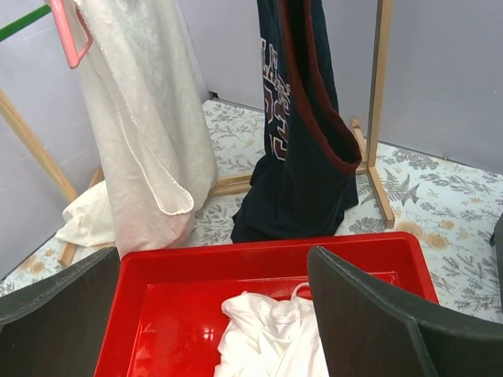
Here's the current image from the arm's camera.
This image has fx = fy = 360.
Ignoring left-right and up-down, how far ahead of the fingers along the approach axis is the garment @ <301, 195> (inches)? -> Around 9.1 inches forward.
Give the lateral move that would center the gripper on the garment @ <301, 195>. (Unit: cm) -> About 11.2 centimeters to the right.
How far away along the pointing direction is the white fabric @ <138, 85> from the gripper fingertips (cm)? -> Roughly 27.0 centimeters ahead of the tips.
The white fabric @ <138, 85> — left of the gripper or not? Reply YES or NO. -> YES
